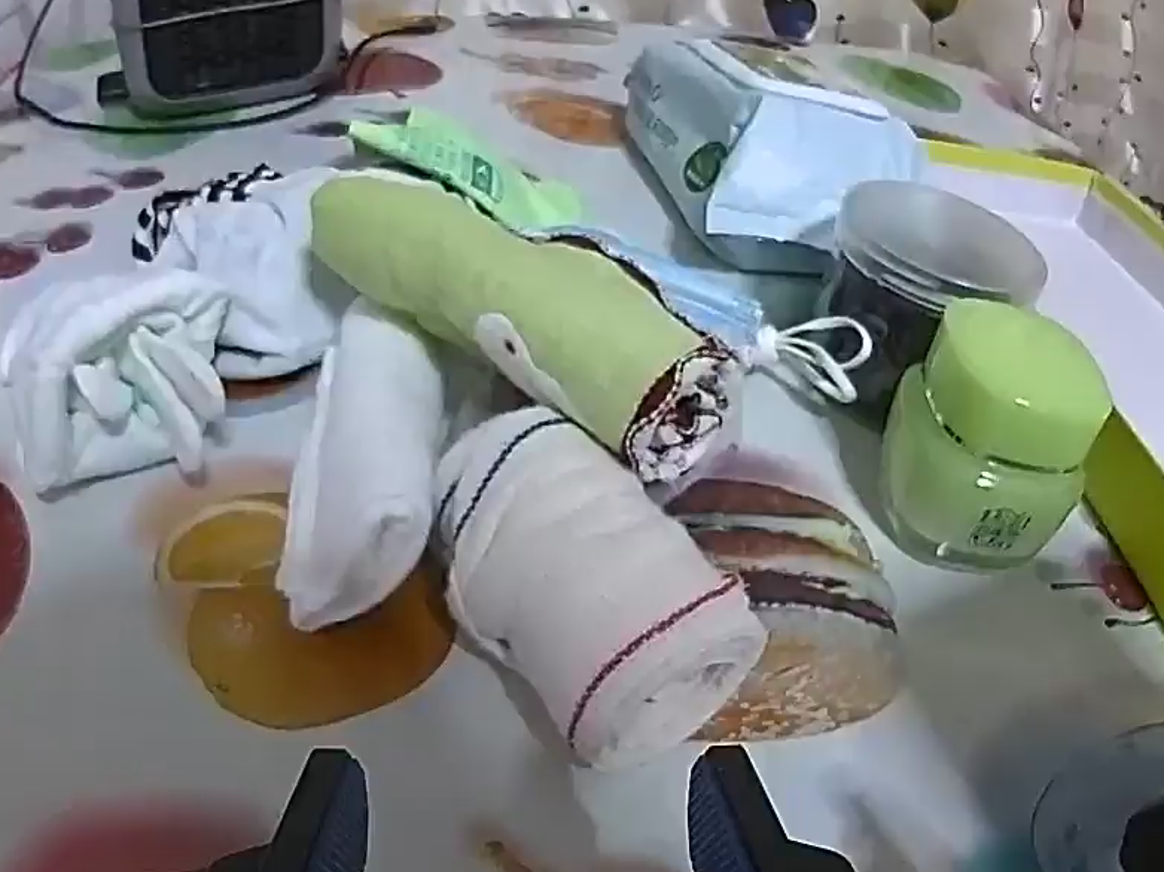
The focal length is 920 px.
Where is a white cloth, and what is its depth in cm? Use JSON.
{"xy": [578, 581], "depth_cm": 17.3}
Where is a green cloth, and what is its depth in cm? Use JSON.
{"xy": [561, 319], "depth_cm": 19.4}
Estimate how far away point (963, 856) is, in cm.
17.8
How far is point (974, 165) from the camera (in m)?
0.389
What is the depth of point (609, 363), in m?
0.189
